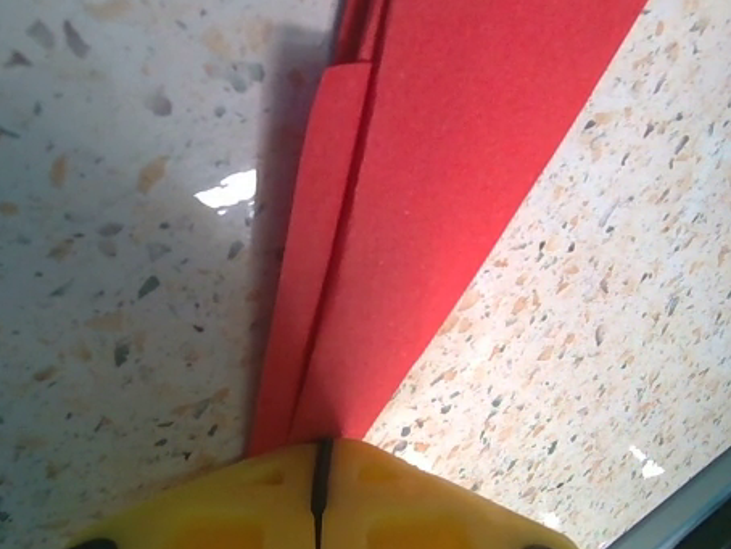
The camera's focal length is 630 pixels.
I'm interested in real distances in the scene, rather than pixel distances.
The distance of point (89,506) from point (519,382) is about 7.8 cm.
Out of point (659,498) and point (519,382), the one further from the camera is point (659,498).
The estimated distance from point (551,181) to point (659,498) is 16.6 cm.
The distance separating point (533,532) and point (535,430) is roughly 7.2 cm.
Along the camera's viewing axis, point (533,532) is 6.6 cm out.
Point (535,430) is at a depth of 13.6 cm.
